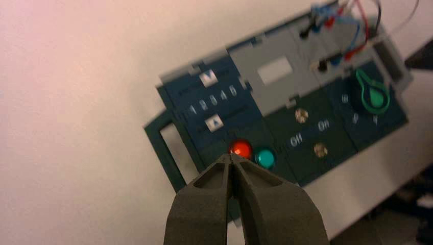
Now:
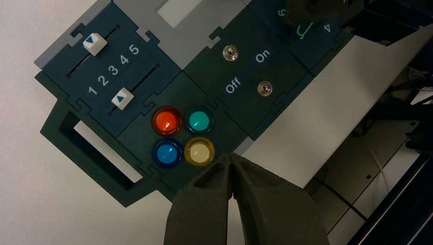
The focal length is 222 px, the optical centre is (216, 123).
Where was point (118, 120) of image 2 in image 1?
[204, 138]
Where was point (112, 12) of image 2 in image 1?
[226, 61]
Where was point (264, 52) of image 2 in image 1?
[325, 123]
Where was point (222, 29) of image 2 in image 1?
[299, 97]
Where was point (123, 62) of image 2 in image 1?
[223, 97]
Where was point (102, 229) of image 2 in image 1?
[136, 227]
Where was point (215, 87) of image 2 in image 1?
[283, 137]
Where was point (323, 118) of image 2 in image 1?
[350, 189]
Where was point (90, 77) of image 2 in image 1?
[195, 100]
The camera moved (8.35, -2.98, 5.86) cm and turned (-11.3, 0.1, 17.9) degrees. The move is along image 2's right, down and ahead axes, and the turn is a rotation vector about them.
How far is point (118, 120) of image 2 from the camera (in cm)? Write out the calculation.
In image 1: (204, 138)
Lens distortion: small
Corrected for the turn = (204, 138) rotated by (11.3, -0.1, -17.9) degrees = (202, 98)
Parallax in x = 202 - 118 = 84 px
Pixels from centre = 202 - 216 = -14 px
Depth = (focal length · move right - pixels from centre · move ahead) / parallax = (222 · 8.35 - (-14) · 5.86) / 84 = (1853.7 - (-82.04)) / 84 = 1935.74 / 84 = 23.0 cm
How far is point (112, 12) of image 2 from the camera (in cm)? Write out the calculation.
In image 1: (226, 61)
Lens distortion: small
Corrected for the turn = (226, 61) rotated by (11.3, -0.1, -17.9) degrees = (198, 11)
Parallax in x = 198 - 112 = 86 px
Pixels from centre = 198 - 216 = -18 px
Depth = (focal length · move right - pixels from centre · move ahead) / parallax = (222 · 8.35 - (-18) · 5.86) / 86 = (1853.7 - (-105.48)) / 86 = 1959.18 / 86 = 22.8 cm
